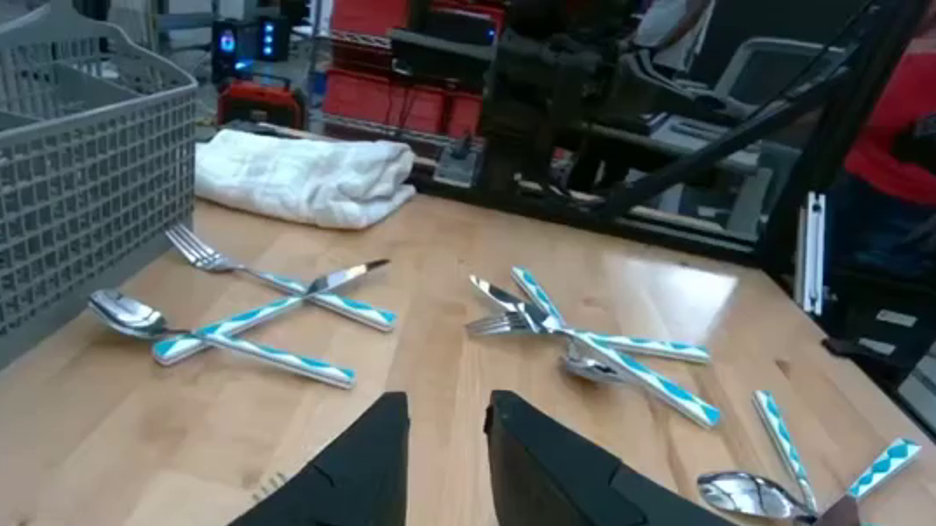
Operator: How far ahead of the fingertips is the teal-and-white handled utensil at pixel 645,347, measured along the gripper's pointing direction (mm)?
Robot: Close to 345 millimeters.
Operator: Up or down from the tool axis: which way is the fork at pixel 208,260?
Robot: In the end effector's frame, pointing straight at the fork at pixel 208,260 requires the gripper to move down.
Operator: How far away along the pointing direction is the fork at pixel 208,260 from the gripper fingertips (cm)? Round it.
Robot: Something like 36 centimeters.
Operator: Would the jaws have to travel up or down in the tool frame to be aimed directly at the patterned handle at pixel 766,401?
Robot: In the tool frame, pointing straight at the patterned handle at pixel 766,401 requires the gripper to move down.
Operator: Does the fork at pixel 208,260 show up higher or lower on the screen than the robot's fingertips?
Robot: In the image, the fork at pixel 208,260 appears higher than the robot's fingertips.
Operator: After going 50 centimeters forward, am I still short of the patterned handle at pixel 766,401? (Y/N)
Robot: N
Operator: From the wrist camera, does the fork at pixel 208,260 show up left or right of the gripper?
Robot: Left, no doubt.
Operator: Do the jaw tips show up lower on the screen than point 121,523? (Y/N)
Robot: N.
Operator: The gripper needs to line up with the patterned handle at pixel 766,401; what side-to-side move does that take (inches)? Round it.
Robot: Something like 11 inches to the right.
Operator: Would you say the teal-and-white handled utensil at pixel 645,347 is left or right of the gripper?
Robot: The teal-and-white handled utensil at pixel 645,347? right.
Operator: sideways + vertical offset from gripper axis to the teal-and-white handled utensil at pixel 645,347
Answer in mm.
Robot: The gripper should go 194 millimeters to the right and 130 millimeters down.
